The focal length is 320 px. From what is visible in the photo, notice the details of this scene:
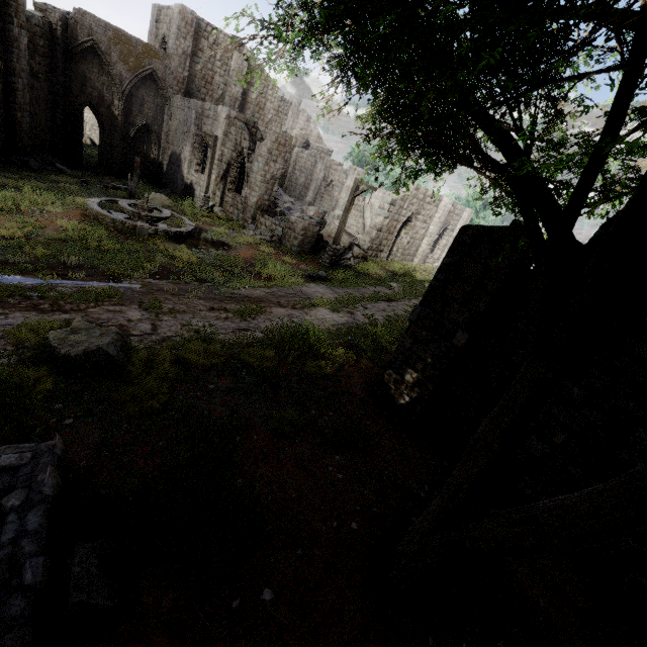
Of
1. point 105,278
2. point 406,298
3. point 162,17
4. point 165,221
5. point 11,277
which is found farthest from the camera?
point 162,17

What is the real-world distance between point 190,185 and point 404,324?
869 inches

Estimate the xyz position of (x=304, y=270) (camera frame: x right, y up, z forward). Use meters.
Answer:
(-0.94, 2.67, 16.27)

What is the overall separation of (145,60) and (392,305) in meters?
27.4

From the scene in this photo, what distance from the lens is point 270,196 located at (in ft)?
68.2

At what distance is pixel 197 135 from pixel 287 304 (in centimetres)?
2098

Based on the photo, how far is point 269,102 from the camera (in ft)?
108

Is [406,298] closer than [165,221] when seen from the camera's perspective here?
No

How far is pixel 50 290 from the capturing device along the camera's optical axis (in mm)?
7844

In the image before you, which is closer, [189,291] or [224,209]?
[189,291]

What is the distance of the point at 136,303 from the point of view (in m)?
8.62

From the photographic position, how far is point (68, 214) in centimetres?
1298

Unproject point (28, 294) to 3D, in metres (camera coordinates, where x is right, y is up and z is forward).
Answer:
(-6.84, 0.67, 7.51)

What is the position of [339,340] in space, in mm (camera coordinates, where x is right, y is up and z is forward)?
(511, -544, 10547)

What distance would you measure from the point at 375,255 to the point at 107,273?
1824 cm

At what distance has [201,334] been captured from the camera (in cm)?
820

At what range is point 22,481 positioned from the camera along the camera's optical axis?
11.5 feet

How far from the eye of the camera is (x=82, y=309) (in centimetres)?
768

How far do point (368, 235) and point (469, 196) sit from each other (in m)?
19.7

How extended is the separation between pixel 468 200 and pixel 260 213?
86.2 ft

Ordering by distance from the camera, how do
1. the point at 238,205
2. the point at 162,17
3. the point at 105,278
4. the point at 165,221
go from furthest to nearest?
1. the point at 162,17
2. the point at 238,205
3. the point at 165,221
4. the point at 105,278

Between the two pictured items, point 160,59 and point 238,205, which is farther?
point 160,59

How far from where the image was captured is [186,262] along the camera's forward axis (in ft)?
39.6
